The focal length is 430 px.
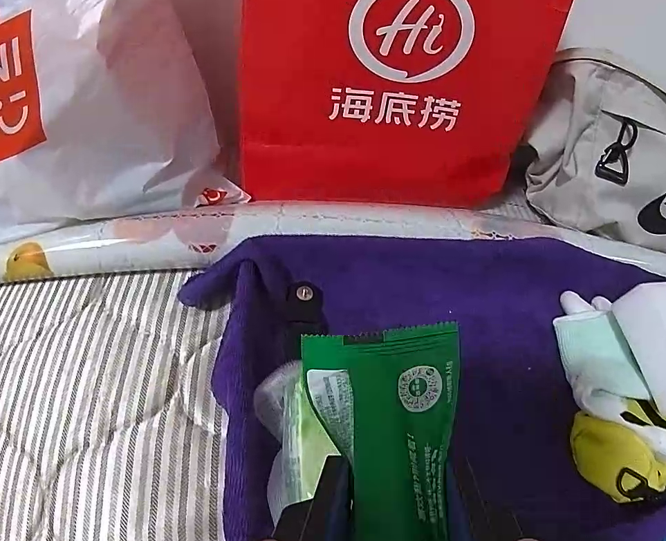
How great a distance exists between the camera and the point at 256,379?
0.666 ft

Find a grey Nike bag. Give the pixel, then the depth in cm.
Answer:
(645, 173), 30.8 cm

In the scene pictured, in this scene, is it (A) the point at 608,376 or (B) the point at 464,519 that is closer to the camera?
(B) the point at 464,519

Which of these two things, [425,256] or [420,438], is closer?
[420,438]

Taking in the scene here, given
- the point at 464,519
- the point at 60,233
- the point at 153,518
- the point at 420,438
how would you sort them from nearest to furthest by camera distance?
1. the point at 464,519
2. the point at 420,438
3. the point at 153,518
4. the point at 60,233

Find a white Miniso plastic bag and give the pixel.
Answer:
(50, 90)

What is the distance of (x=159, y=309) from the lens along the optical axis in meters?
0.264

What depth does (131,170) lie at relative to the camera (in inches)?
10.33

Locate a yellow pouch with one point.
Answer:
(624,445)

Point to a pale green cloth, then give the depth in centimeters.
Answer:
(593, 352), 23.4 centimeters

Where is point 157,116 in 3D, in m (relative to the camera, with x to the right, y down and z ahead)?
(-0.118, -0.107, 0.256)

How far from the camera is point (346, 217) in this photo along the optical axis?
284 mm

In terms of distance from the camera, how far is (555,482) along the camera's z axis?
0.620ft

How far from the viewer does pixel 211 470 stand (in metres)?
0.193

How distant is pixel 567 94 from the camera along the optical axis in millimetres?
319

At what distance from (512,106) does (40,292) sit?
385 mm

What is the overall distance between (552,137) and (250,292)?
29.5 cm

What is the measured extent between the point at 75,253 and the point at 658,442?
38.8cm

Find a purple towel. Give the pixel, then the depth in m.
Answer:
(445,290), 0.279 m

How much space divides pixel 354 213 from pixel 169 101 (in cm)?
15.3

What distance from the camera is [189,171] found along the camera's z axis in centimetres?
30.1

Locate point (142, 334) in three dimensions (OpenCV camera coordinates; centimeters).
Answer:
(-12.3, 3.5, 25.0)

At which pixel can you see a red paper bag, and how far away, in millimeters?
(396, 55), 270 millimeters
